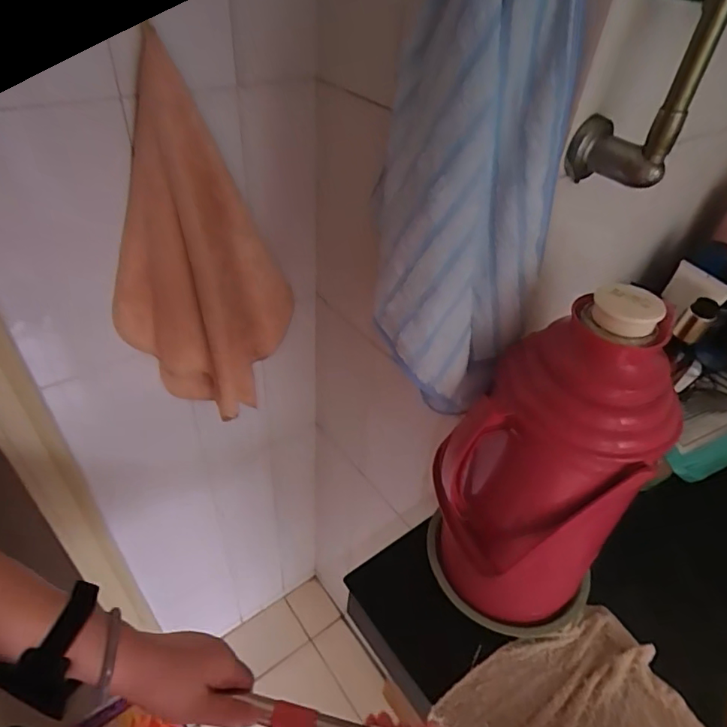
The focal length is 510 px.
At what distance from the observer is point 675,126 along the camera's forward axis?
342mm

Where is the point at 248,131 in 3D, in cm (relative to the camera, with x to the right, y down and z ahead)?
(-13.8, -27.9, 60.7)

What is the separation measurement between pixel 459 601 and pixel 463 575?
0.097ft

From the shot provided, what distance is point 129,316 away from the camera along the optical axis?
0.61 meters

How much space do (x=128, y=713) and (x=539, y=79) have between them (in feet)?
4.62

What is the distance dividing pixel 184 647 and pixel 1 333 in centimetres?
36.5

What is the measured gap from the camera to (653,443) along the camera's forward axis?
38.1 cm

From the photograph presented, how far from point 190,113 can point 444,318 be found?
0.30m

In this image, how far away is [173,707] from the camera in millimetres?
420

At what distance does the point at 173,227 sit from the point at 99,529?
47.9 cm

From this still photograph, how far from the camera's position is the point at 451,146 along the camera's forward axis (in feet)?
1.19

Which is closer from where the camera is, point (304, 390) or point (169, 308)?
point (169, 308)

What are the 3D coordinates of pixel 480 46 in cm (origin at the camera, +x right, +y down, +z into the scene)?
(7.8, -21.1, 33.6)

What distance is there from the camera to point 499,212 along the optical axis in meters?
0.40

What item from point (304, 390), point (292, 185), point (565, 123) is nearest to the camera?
point (565, 123)

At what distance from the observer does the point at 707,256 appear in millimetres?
574

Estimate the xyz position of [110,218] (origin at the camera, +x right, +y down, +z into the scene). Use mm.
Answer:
(-280, -160, 561)

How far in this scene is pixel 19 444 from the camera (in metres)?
0.62

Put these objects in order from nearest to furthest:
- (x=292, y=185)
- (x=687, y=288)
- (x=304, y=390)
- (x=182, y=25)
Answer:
(x=182, y=25)
(x=687, y=288)
(x=292, y=185)
(x=304, y=390)

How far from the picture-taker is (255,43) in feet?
1.71

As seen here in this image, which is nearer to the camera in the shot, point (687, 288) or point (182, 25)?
point (182, 25)

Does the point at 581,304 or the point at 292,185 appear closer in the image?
the point at 581,304

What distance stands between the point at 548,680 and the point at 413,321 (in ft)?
1.32
